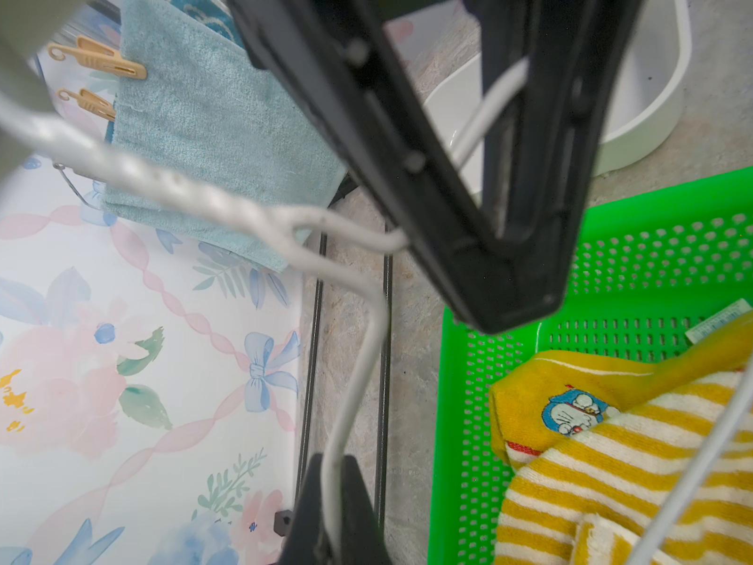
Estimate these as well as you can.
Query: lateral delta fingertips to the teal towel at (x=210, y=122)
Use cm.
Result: left by 16.2 cm
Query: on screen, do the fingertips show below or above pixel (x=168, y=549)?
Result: above
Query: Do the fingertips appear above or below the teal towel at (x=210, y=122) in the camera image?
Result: below
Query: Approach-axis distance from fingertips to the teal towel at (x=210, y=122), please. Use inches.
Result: 14.6 in
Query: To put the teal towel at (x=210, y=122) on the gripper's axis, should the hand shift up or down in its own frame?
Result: up
